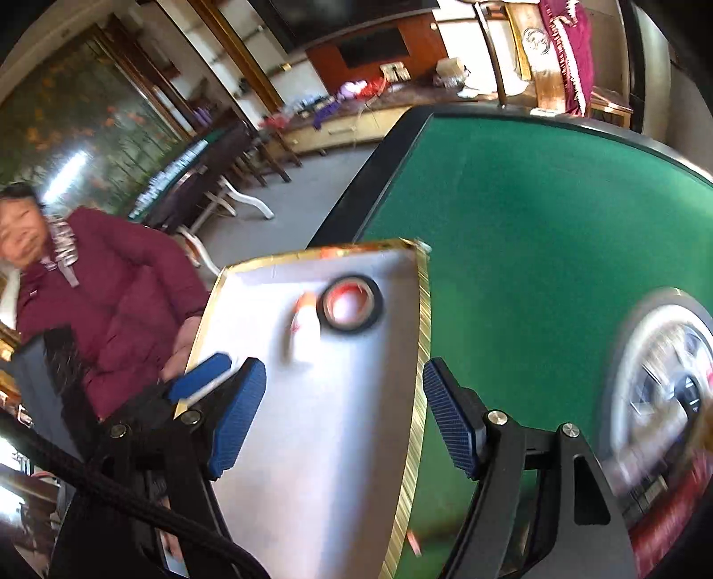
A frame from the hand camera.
For a two-finger grasp, how wide is the white bottle near (305, 332)?

Roughly 0.027 m.

depth from camera for the white bottle near (305, 332)

Roughly 0.240 m.

